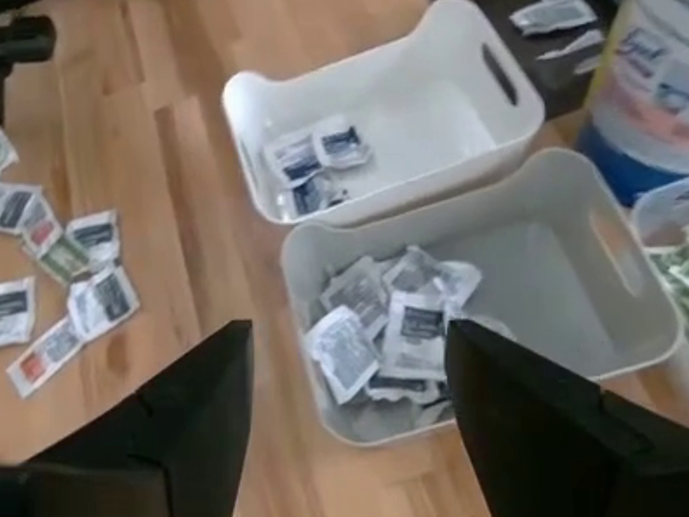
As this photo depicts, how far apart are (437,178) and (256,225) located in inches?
6.17

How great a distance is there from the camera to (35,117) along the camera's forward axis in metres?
0.523

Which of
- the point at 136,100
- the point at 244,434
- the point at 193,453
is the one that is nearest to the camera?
the point at 193,453

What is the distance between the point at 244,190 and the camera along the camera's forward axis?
46.0 centimetres

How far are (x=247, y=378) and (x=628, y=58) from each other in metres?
0.302

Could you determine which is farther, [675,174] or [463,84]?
[463,84]

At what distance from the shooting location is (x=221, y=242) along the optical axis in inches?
17.39

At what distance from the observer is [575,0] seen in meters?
0.488

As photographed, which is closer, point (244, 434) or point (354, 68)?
point (244, 434)

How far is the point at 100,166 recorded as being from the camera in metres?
0.488

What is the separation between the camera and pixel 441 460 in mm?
359

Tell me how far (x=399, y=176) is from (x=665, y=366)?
0.716ft

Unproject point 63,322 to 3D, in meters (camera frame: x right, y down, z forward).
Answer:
(-0.219, 0.050, 0.424)

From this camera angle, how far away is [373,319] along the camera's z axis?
0.375 meters

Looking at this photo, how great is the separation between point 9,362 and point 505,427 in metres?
0.439

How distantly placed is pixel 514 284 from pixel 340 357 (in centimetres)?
13.4

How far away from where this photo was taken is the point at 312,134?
18.22 inches

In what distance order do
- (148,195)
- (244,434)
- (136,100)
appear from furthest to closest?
(136,100), (148,195), (244,434)

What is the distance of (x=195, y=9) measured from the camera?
1.836 feet

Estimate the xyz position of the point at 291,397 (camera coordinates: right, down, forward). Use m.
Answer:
(-0.037, 0.095, 0.385)

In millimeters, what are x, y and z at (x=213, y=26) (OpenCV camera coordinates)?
(-131, -230, 545)

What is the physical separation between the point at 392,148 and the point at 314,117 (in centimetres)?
7.1

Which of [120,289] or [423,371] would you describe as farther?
[120,289]
